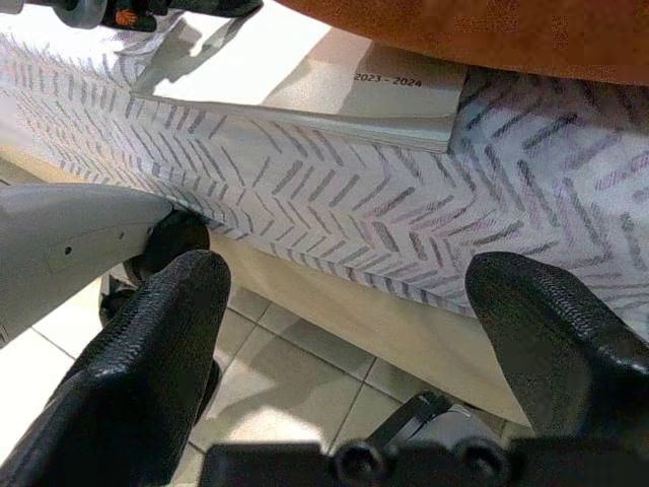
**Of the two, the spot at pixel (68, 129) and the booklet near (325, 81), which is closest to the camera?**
The booklet near (325, 81)

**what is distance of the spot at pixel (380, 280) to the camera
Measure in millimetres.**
322 millimetres

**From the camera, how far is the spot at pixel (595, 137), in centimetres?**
18.4 centimetres

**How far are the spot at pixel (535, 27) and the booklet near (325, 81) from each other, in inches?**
4.7 inches

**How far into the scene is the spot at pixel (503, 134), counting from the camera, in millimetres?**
200 millimetres

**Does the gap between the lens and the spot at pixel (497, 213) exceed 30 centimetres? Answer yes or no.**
No

